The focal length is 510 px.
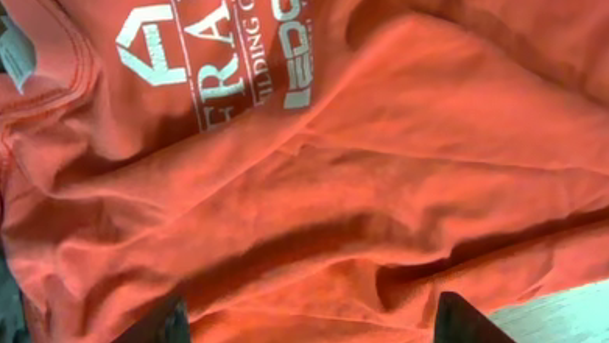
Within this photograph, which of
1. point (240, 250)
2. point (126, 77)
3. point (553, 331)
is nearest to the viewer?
point (126, 77)

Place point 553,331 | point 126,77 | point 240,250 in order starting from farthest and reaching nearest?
point 553,331 → point 240,250 → point 126,77

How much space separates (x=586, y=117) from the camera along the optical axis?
0.273m

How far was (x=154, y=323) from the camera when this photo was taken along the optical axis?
0.268ft

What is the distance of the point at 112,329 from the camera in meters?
0.281

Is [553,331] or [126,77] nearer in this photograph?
[126,77]

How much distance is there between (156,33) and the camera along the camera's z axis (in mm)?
246

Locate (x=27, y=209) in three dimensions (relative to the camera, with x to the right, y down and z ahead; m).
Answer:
(-0.141, 0.019, 0.260)

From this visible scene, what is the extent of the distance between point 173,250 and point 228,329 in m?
0.056

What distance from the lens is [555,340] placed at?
31.0cm

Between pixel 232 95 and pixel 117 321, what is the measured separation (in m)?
0.138

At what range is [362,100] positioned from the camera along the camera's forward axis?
262mm

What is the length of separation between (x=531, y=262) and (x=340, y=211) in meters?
0.114

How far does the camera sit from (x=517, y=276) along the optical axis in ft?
0.946

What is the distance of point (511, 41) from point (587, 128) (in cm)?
6.7

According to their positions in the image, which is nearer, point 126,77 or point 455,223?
point 126,77

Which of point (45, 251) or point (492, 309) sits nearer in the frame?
point (45, 251)

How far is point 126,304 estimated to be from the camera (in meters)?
0.280

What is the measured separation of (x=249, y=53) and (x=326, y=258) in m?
0.117

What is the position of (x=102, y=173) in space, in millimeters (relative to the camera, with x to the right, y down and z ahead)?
(-104, 1, 262)

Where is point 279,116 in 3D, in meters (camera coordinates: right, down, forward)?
(-0.013, -0.029, 0.262)

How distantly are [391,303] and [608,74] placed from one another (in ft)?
0.568

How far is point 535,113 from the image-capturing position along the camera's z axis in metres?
0.270
